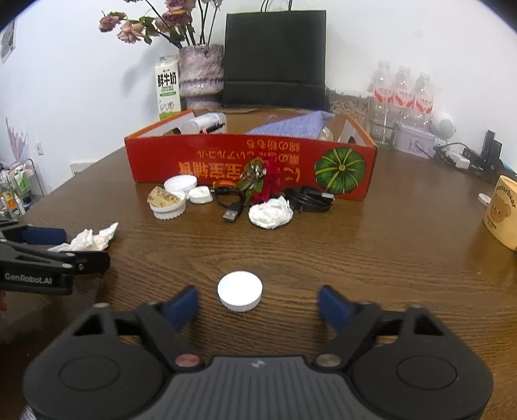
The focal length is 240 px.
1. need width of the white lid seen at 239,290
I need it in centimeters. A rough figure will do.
About 3 centimeters
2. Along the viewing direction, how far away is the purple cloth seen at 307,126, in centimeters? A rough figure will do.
About 27 centimeters
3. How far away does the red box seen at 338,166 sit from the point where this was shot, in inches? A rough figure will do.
About 10 inches
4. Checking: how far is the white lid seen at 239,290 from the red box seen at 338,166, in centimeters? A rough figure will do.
About 18 centimeters
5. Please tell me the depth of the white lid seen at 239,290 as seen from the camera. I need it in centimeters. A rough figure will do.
About 16 centimeters
